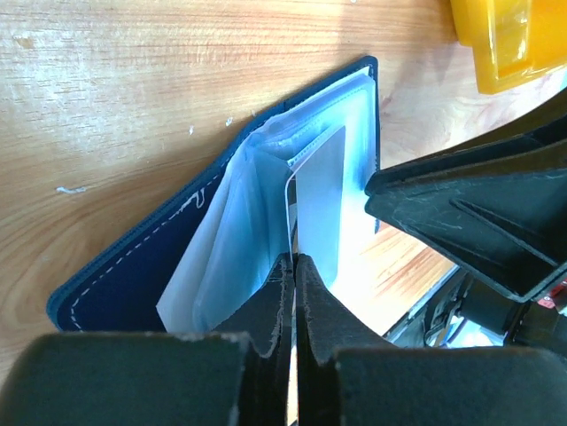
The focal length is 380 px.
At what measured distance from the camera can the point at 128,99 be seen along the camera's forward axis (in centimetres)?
10.3

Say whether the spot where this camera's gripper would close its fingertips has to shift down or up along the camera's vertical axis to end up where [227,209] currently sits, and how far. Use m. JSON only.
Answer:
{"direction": "up", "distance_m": 0.020}

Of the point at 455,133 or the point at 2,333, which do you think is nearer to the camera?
the point at 2,333

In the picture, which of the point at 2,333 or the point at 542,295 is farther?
the point at 542,295

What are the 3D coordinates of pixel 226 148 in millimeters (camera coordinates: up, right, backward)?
(22, -19, -132)

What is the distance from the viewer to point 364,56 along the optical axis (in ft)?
0.562

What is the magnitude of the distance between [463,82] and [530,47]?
0.061 m

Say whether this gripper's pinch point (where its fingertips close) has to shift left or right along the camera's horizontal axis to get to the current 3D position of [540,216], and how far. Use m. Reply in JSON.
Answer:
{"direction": "right", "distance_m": 0.102}

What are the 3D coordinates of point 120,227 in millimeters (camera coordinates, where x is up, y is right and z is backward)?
(-4, -48, -114)

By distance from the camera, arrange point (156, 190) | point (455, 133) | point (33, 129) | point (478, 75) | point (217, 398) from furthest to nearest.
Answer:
point (455, 133), point (478, 75), point (156, 190), point (33, 129), point (217, 398)

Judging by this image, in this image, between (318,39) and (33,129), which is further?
(318,39)

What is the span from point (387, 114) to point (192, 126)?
4.81 inches

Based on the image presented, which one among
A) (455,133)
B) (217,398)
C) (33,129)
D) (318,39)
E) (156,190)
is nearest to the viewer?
(217,398)

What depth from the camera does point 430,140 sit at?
25.9 cm

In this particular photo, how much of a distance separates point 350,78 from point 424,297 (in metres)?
0.294

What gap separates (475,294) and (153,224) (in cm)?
43.3

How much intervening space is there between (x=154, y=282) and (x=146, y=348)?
0.308ft

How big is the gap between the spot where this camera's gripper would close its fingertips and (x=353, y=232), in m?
0.065

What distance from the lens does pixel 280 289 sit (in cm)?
10.5

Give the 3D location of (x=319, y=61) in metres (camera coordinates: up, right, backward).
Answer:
(0.060, 0.014, -0.151)

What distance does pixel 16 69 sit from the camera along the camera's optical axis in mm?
83

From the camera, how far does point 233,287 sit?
143mm

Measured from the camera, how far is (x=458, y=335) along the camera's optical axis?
0.493 m

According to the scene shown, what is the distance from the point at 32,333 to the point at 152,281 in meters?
0.034

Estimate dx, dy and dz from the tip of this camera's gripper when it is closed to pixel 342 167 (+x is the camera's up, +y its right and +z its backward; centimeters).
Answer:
(3.9, 2.1, -1.6)

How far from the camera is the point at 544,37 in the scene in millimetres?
208

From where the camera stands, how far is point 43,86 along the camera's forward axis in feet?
0.289
